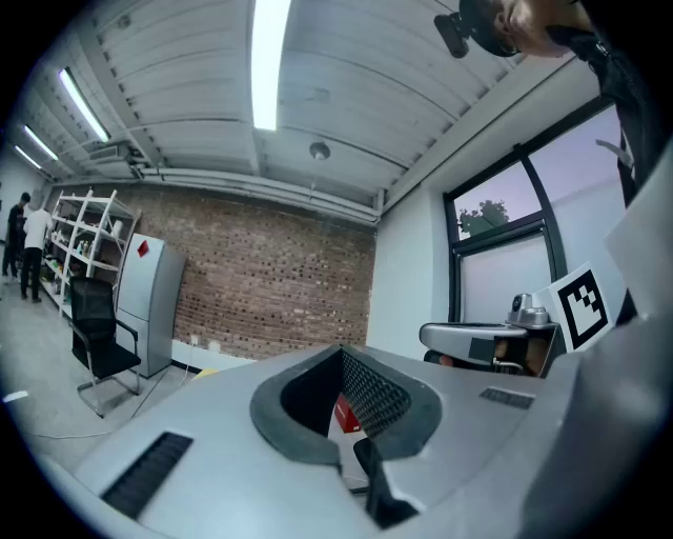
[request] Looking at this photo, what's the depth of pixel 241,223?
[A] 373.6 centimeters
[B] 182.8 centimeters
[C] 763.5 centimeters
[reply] [B]
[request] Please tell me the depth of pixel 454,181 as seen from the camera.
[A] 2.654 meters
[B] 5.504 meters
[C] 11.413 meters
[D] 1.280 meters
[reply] [D]
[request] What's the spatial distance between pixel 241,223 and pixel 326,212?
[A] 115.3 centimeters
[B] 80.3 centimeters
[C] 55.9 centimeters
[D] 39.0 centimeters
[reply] [A]
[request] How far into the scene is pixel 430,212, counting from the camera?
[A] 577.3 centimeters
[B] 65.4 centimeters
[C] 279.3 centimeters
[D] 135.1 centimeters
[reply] [D]
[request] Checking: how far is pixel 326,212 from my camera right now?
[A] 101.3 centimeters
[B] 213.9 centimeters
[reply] [B]
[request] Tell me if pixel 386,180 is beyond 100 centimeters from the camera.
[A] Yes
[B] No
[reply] [A]
